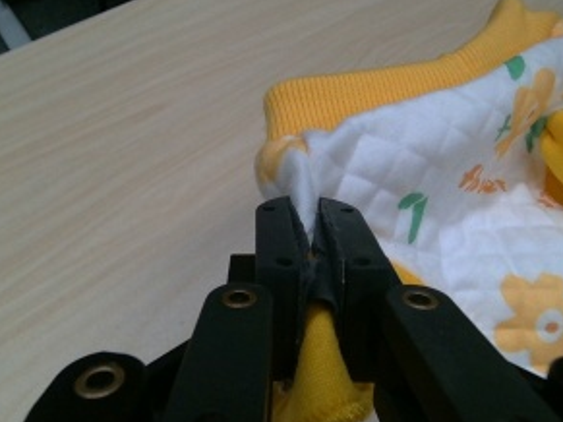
[request] What is the direct line distance between pixel (186, 10) and pixel (353, 22)? In centimetres, please.
[reply] 12.7 centimetres.
[request] Is pixel (353, 22) located more distant from the camera compared to pixel (254, 273)? Reply YES or NO.
[reply] YES.
[request] What's the camera depth reading for pixel (223, 241)? In centimetres, please.
[reply] 21.5 centimetres.
[request] If I'm looking through this camera, how far away is pixel (186, 10)? In centimetres, please.
[reply] 31.9 centimetres.
[request] Estimate the camera's range to pixel (403, 153). In centimetres, please.
[reply] 9.8 centimetres.
